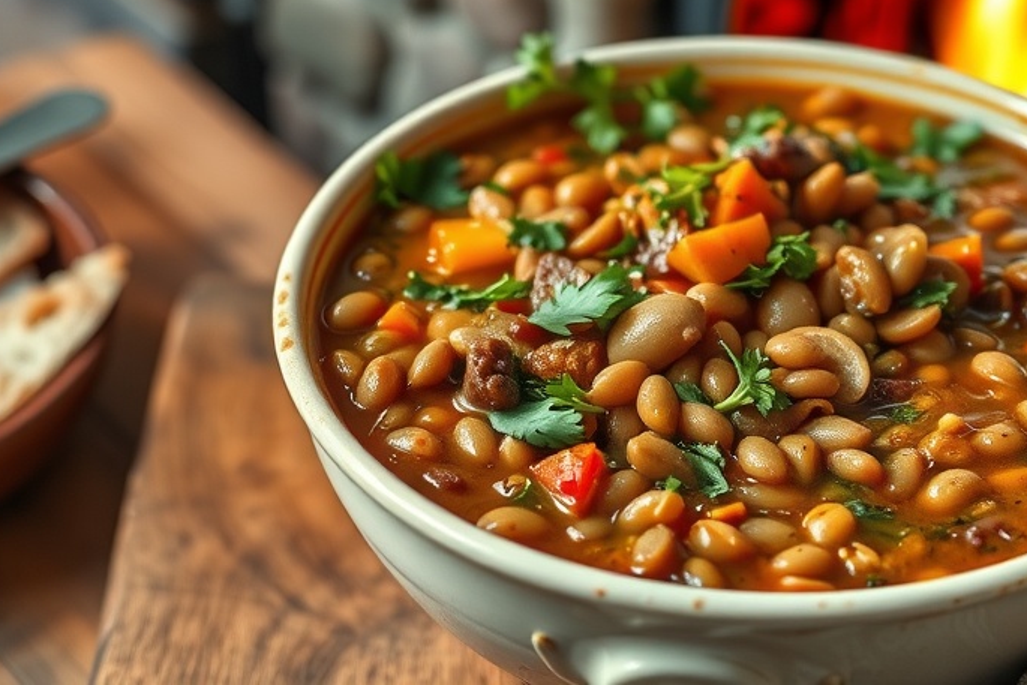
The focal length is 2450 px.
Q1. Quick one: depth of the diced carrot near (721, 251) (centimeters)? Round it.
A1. 51 cm

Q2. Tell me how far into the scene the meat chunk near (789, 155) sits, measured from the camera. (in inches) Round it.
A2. 21 in

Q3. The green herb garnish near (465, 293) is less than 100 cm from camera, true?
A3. Yes

